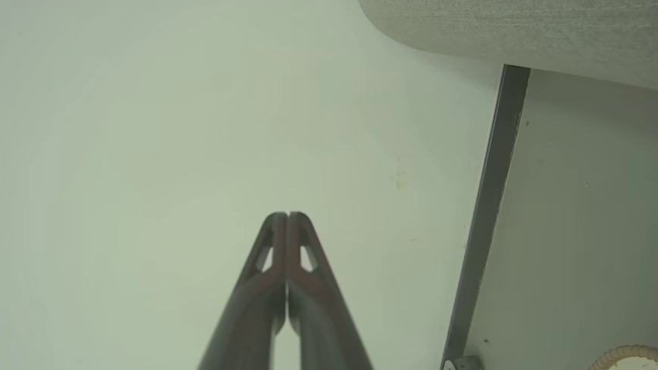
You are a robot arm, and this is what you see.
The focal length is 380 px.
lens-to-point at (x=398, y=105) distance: 64 cm
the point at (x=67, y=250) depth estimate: 61 cm
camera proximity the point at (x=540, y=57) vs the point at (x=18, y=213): The point at (x=540, y=57)
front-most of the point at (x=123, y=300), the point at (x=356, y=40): The point at (x=356, y=40)
